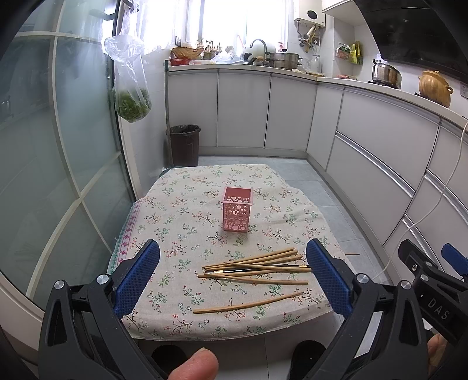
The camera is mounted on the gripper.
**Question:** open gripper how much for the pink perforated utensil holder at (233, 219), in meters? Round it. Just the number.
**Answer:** 0.07

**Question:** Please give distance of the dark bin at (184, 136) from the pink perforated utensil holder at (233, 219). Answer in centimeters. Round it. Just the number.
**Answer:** 91

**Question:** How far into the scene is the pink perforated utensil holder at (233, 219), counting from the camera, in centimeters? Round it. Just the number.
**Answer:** 49

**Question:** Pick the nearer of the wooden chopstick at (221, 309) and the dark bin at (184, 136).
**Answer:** wooden chopstick

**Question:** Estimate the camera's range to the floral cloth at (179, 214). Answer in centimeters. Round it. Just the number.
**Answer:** 56

